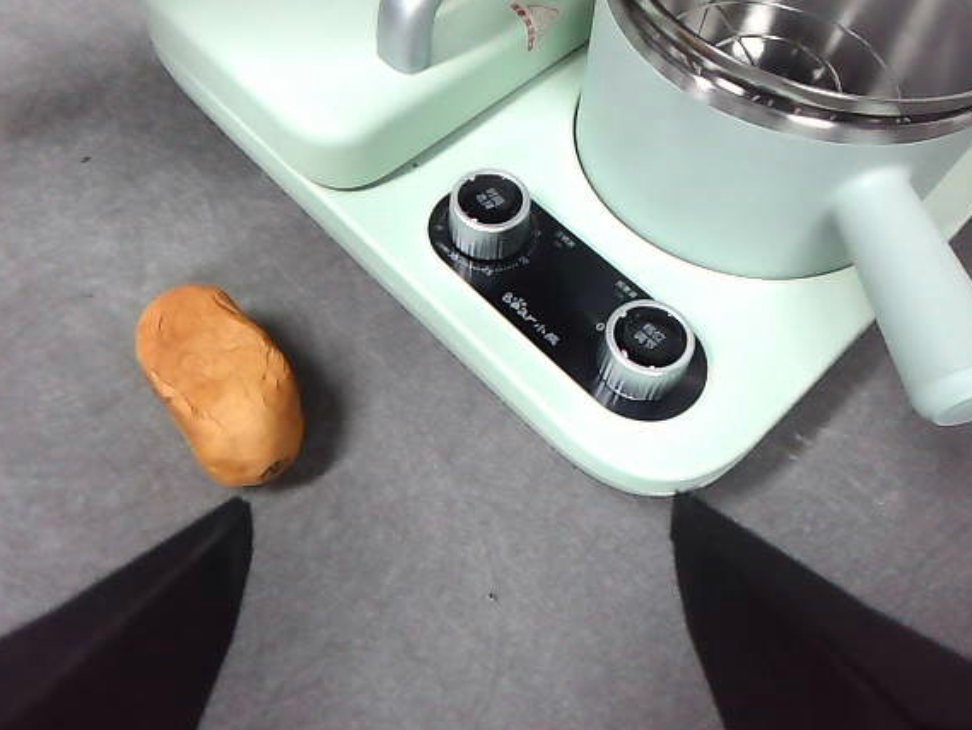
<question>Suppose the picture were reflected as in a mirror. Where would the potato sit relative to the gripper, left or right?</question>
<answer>right</answer>
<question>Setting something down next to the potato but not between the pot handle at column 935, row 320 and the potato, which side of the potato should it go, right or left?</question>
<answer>left</answer>
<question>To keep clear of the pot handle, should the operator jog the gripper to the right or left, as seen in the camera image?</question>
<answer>left</answer>
